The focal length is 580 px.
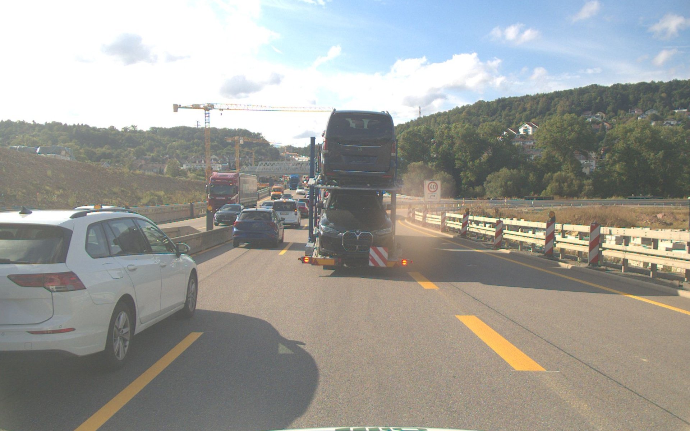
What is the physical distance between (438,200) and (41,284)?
4103 cm

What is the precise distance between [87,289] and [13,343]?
2.33 feet

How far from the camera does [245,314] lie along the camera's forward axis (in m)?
8.53

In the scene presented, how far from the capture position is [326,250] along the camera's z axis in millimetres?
13538

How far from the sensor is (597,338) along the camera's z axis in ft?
24.0

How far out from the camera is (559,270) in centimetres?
1565

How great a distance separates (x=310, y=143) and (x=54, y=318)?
12.6 meters

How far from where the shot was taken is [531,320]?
839 cm

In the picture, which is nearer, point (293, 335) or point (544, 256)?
point (293, 335)

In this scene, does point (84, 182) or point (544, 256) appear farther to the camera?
point (84, 182)

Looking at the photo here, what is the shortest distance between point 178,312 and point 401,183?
8351 millimetres

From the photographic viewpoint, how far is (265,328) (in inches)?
296

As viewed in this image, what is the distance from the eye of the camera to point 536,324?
8.09m

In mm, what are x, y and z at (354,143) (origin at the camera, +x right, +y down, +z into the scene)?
(95, -1546, 13824)

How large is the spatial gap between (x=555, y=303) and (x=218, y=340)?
236 inches

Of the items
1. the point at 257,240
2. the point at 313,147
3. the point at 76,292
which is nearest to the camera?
the point at 76,292

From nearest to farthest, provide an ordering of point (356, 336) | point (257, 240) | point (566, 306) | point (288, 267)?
point (356, 336), point (566, 306), point (288, 267), point (257, 240)

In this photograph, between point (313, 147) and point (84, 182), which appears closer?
point (313, 147)

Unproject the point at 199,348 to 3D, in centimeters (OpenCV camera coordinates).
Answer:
(-169, 145, 647)

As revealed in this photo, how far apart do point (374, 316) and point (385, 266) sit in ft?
15.2

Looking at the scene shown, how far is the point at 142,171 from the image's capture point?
76.2 metres

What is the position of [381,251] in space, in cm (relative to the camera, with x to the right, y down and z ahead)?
(70, 86, 1328)

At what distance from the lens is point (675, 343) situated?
7.02 m
